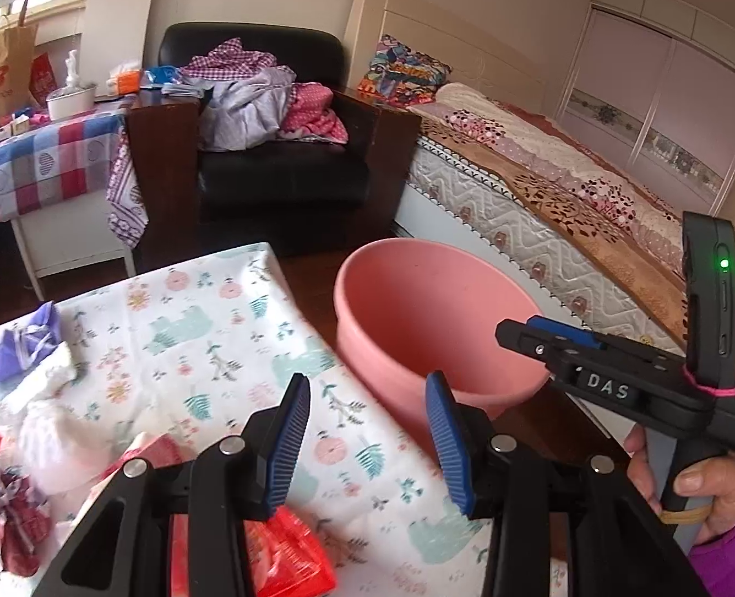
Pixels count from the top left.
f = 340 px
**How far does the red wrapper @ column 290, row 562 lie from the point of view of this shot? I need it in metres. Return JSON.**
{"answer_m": 0.134}

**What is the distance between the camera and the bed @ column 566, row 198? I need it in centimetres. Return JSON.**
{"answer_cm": 87.4}

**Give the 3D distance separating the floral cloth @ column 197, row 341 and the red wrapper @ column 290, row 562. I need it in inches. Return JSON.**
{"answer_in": 7.5}

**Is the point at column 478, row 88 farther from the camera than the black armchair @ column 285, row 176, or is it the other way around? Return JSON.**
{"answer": "point at column 478, row 88"}

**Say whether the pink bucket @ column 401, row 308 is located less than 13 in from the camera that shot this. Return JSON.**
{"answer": false}

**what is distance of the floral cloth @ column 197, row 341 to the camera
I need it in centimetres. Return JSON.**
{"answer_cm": 25.8}

